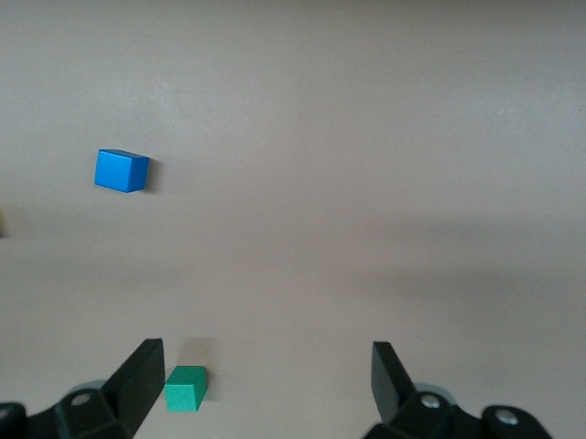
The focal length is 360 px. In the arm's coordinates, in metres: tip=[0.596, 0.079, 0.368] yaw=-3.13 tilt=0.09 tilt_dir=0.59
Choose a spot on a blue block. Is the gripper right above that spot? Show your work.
Blue block: at (121, 169)
Where the gripper would land: (303, 220)
Offset right in the image ≈ -0.247 m
Offset up in the image ≈ 0.079 m
Image right, in the arm's axes = (cos(yaw), sin(yaw)) = (cos(-3.13), sin(-3.13)) = (-1.000, -0.012)
Image up, in the arm's axes = (-sin(yaw), cos(yaw)) = (0.012, -1.000)
Move = offset right · image right + offset up · image up = -0.247 · (-1.000, -0.012) + 0.079 · (0.012, -1.000) = (0.248, -0.076) m
Goal = tip + move = (0.596, 0.079) + (0.248, -0.076) = (0.844, 0.003) m
Length of the move = √(0.248² + (-0.076)²) = 0.259 m
Lined up (within 0.02 m)? 0.259 ≥ 0.02, so no
